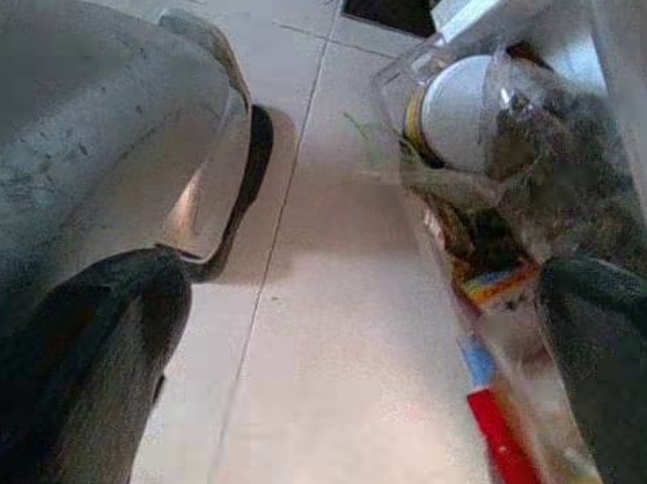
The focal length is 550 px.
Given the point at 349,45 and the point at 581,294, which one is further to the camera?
the point at 349,45

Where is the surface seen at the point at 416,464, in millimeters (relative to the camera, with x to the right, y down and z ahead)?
(107, 256, 638)

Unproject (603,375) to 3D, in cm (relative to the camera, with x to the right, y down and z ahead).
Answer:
(4.2, 2.0, 8.2)

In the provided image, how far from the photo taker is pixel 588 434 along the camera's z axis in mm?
88

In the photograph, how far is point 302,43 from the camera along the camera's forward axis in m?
0.578

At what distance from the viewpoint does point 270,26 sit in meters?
0.573

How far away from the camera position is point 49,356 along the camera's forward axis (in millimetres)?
66

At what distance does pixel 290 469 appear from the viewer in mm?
635

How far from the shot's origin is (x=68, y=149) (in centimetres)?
10.1

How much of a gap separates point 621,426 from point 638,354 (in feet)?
0.041

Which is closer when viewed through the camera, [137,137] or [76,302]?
[76,302]

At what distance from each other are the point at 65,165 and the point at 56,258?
18mm

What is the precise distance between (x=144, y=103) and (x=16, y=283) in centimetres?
6.1

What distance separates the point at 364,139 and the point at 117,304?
1.793 ft

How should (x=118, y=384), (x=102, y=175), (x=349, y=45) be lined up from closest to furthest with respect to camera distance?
(x=118, y=384) < (x=102, y=175) < (x=349, y=45)

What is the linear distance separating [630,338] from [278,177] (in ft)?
1.798

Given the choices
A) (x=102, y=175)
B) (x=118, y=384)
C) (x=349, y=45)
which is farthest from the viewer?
(x=349, y=45)

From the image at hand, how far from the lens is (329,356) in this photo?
2.063ft

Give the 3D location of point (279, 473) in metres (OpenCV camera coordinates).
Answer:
(-0.050, 0.264, 0.635)

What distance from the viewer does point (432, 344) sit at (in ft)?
2.082

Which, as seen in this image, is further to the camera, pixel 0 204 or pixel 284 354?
pixel 284 354

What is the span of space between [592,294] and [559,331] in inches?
0.57

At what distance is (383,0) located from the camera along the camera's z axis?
0.565m
